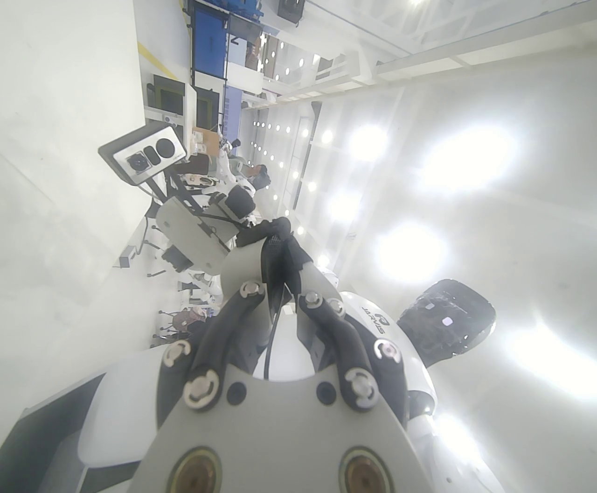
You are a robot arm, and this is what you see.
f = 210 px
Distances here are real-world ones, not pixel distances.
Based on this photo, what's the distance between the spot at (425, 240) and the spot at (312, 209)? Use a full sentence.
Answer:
The Euclidean distance from the spot at (425, 240) to the spot at (312, 209) measures 125.7 in.
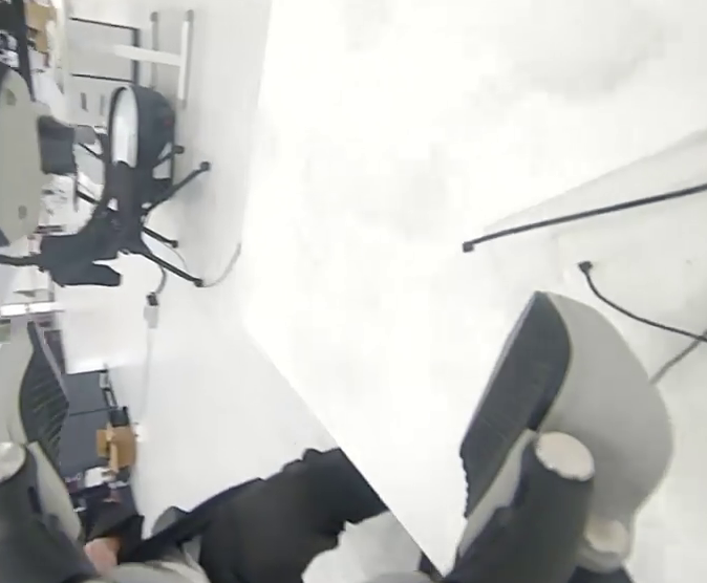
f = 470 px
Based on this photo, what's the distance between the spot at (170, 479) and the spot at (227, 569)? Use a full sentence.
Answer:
The Euclidean distance from the spot at (170, 479) to the spot at (227, 569) measures 115.3 in.
